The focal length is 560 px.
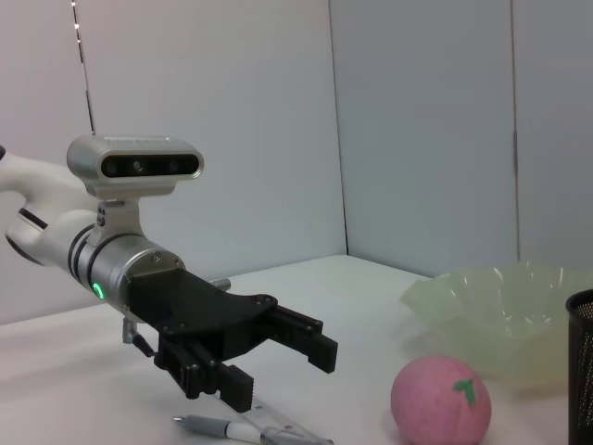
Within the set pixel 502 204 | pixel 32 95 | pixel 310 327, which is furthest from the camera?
pixel 32 95

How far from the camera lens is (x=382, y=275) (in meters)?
0.860

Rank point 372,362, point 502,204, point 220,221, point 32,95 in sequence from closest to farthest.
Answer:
point 372,362
point 502,204
point 32,95
point 220,221

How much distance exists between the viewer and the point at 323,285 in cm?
83.6

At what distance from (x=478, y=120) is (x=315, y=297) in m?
0.315

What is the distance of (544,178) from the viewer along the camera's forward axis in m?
0.618

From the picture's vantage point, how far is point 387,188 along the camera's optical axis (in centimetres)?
89.0

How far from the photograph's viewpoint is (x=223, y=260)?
0.931 metres

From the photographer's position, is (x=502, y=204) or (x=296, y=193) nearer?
(x=502, y=204)

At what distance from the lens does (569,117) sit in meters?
0.580

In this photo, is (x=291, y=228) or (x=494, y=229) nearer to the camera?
(x=494, y=229)

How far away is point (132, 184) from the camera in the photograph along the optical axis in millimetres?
399

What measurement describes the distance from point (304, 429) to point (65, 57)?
0.624 meters

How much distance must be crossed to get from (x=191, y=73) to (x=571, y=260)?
595 millimetres

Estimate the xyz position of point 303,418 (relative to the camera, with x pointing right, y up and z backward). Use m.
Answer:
(0.001, -0.156, -0.453)

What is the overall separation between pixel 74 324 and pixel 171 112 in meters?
0.340

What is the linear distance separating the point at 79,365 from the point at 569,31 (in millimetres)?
613

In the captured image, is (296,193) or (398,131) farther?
(296,193)

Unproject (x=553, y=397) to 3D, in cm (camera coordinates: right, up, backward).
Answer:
(20.0, -13.9, -45.2)

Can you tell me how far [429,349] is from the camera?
0.567 metres

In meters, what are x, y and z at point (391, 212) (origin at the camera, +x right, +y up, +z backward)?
(0.141, 0.018, -0.889)

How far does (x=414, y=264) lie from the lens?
2.808 ft

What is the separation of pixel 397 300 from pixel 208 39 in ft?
1.616
